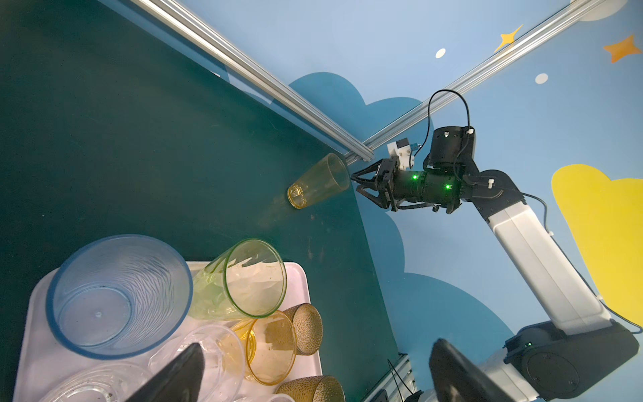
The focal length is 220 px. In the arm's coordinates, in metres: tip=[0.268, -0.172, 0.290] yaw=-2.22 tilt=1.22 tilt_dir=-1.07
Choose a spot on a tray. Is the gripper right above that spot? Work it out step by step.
Tray: at (59, 363)
Where the gripper would land: (129, 369)
Error right in the picture ≈ -0.058 m
Error up in the picture ≈ 0.004 m
Picture right, in the arm's axes = (cos(yaw), sin(yaw)) = (cos(-2.22), sin(-2.22)) = (-0.605, -0.797)
Picture up, in the arm's axes = (-sin(yaw), cos(yaw)) = (0.797, -0.605)
Move = error right * picture right + error up * picture up = -0.058 * (-0.605, -0.797) + 0.004 * (0.797, -0.605) = (0.038, 0.044) m
Goal = tip + move = (0.268, -0.172) + (0.038, 0.044) = (0.306, -0.128) m
Length of the move = sqrt(0.038^2 + 0.044^2) = 0.058 m
Lined up (within 0.02 m)? 0.058 >= 0.02, so no
